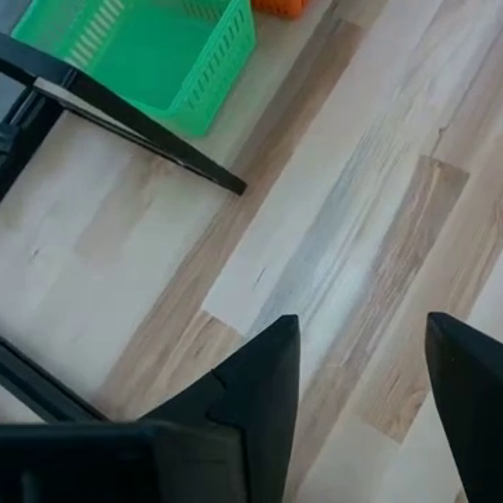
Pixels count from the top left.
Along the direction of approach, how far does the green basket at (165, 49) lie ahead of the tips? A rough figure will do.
The fingertips would draw level with the green basket at (165, 49) after a forward move of 0.31m.
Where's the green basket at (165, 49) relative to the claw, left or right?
To center on the green basket at (165, 49), the arm must translate left.
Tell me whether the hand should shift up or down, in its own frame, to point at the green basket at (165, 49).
To aim directly at the green basket at (165, 49), the end effector must shift, in its own frame, up.
